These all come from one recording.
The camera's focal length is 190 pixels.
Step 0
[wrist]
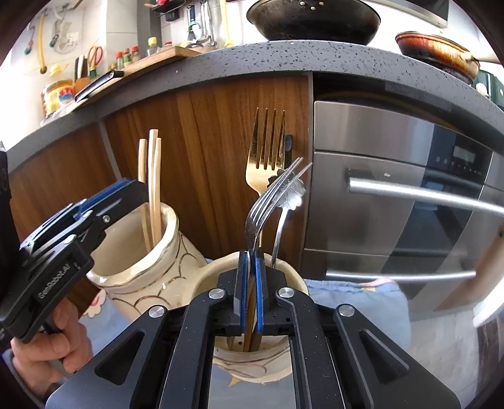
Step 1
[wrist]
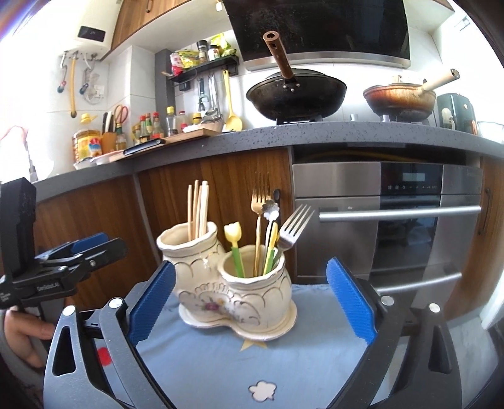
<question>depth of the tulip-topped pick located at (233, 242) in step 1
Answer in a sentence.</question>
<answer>The tulip-topped pick located at (233, 242) in step 1 has a depth from the camera of 24.7 cm.</answer>
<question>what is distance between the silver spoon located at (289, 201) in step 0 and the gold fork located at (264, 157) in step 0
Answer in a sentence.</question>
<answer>The straight-line distance between the silver spoon located at (289, 201) in step 0 and the gold fork located at (264, 157) in step 0 is 3.7 cm.</answer>
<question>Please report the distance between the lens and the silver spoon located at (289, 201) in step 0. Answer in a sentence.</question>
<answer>The silver spoon located at (289, 201) in step 0 appears at a camera distance of 12.6 cm.</answer>
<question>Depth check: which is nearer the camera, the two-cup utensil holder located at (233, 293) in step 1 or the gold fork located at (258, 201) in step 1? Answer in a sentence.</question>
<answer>The nearer to the camera, of the two-cup utensil holder located at (233, 293) in step 1 and the gold fork located at (258, 201) in step 1, is the two-cup utensil holder.</answer>
